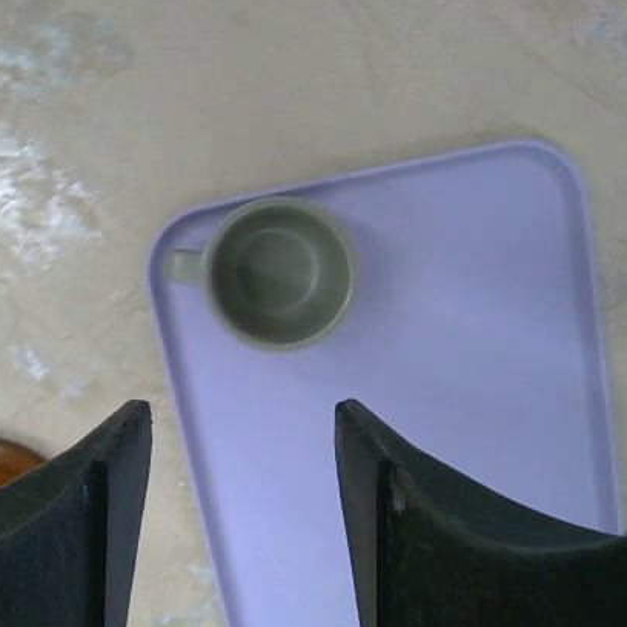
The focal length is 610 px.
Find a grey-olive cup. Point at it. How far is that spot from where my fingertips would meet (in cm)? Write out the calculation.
Where the fingertips would meet: pixel (242, 410), depth ≈ 15.0 cm
Grey-olive cup: pixel (275, 269), depth ≈ 30.1 cm
Ahead = object depth - fingertip depth = 30.1 - 15.0 = 15.1 cm
Right of the fingertips ≈ 1.5 cm
Down from the fingertips ≈ -5.4 cm
Total distance = √(ahead² + right² + down²) = √(15.1² + 1.5² + (-5.4)²) = 16.1 cm
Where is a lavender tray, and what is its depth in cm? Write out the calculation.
Position in the image: (467, 341)
Edge pixels: (192, 474), (606, 388)
Apparent size = √((606 - 192)² + (474 - 388)²) = 423 px
Actual size ≈ 22.3 cm
Depth = focal length × actual size / apparent size = 610 × 22.3 / 423 = 32.2 cm
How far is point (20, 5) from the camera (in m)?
0.288
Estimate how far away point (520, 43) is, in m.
0.294
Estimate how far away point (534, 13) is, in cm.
29.2
